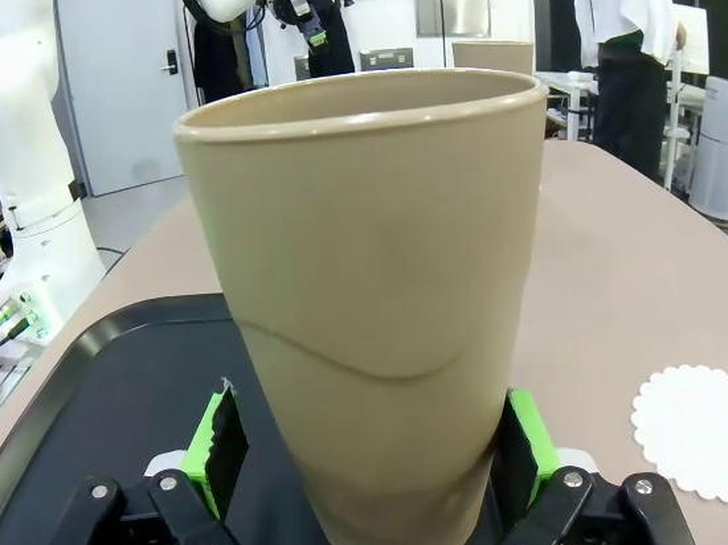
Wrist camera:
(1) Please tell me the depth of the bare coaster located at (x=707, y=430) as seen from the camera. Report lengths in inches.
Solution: 7.3
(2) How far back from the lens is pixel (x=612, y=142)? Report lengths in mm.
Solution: 1805
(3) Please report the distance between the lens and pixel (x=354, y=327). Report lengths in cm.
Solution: 8.1
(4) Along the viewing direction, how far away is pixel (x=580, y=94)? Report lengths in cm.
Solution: 234.4
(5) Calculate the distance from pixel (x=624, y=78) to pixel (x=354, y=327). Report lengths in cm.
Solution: 202.1
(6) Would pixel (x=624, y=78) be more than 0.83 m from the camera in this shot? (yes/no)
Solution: Yes
